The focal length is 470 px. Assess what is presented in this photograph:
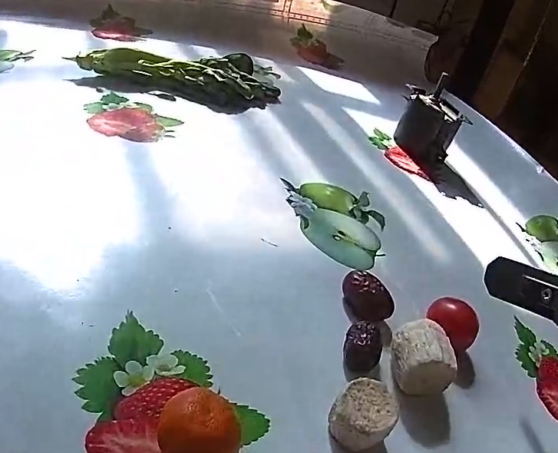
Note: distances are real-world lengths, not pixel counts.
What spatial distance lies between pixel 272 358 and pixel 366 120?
357 mm

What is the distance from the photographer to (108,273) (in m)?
0.22

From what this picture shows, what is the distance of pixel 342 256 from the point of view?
29.2 centimetres

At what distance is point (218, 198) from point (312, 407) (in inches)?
5.84

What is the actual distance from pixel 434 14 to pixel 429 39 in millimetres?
864

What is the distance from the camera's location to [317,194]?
0.34m

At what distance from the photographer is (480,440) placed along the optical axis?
0.711 feet

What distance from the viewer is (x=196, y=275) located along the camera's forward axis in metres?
0.24

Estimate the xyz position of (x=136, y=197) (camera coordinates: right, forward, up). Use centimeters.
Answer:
(-8.4, 27.3, 1.9)

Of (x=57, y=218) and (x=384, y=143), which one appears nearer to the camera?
(x=57, y=218)

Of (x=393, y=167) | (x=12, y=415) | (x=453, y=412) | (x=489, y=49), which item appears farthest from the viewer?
(x=489, y=49)

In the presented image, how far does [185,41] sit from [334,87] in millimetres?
187

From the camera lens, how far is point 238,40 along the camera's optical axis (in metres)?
0.60

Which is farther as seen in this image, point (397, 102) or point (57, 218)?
point (397, 102)

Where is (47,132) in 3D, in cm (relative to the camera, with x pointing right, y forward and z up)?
(-16.0, 30.8, 7.5)

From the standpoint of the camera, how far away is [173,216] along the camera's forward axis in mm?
270

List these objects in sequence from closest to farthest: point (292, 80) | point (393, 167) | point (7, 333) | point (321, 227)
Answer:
point (7, 333) → point (321, 227) → point (393, 167) → point (292, 80)

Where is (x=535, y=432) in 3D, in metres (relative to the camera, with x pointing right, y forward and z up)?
(0.161, 0.235, -0.108)

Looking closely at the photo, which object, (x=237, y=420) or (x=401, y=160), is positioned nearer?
(x=237, y=420)

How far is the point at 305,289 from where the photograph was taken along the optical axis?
257mm

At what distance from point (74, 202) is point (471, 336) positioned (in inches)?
9.40

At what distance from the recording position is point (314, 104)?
488mm

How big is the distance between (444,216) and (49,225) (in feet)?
1.01
